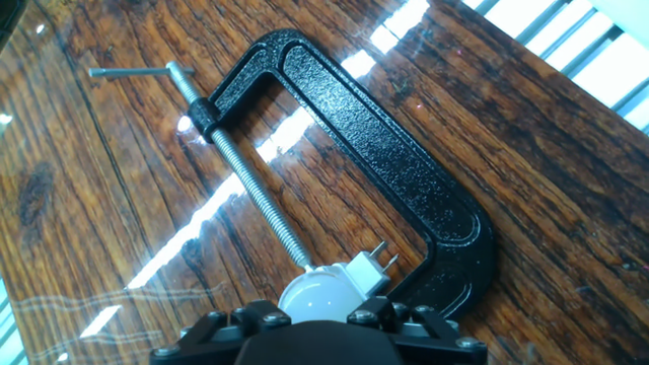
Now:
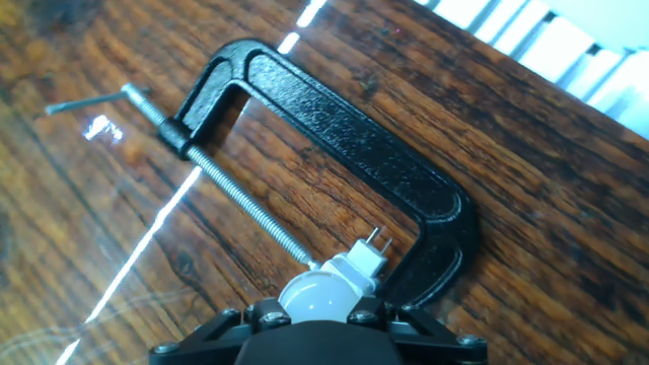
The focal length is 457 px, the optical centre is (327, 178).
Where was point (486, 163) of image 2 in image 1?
[517, 189]
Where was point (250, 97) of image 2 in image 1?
[283, 89]
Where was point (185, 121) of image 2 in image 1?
[216, 103]
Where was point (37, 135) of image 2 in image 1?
[90, 103]
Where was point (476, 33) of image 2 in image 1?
[527, 45]
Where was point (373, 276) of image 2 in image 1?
[369, 294]
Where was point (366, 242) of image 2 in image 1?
[369, 256]
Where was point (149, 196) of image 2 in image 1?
[174, 174]
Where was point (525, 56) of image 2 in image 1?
[580, 74]
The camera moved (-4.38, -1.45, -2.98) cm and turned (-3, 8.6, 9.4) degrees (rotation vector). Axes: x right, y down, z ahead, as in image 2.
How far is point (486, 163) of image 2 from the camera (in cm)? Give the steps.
Same point in image 1: (517, 189)
Lens distortion: small
Without the rotation = (517, 189) rotated by (3, -8.6, -9.4) degrees = (439, 141)
Parallax in x = 439 − 486 = -47 px
Pixels from centre = 439 − 327 = 112 px
Depth = (focal length × move right − pixels from centre × move ahead) / parallax = (457 × (-4.38) − 112 × (-2.98)) / (-47) = (-2001.66 − (-333.76)) / (-47) = -1667.9 / (-47) = 35.5 cm
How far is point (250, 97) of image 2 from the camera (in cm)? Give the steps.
Same point in image 1: (283, 89)
Lens distortion: small
Without the rotation = (283, 89) rotated by (3, -8.6, -9.4) degrees = (195, 76)
Parallax in x = 195 − 250 = -55 px
Pixels from centre = 195 − 327 = -132 px
Depth = (focal length × move right − pixels from centre × move ahead) / parallax = (457 × (-4.38) − (-132) × (-2.98)) / (-55) = (-2001.66 − 393.36) / (-55) = -2395.02 / (-55) = 43.5 cm
